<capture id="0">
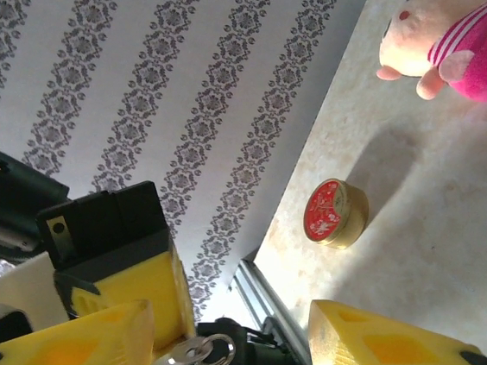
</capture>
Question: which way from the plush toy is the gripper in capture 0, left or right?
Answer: left

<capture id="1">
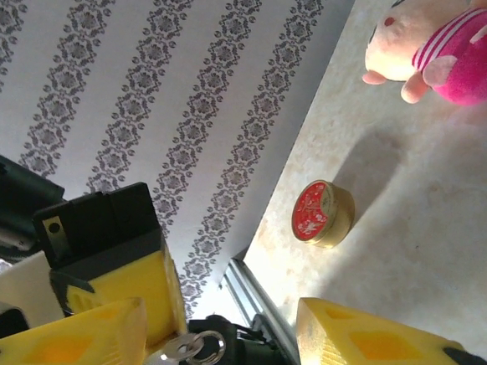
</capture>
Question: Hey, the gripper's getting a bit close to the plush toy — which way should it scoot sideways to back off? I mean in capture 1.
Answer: left

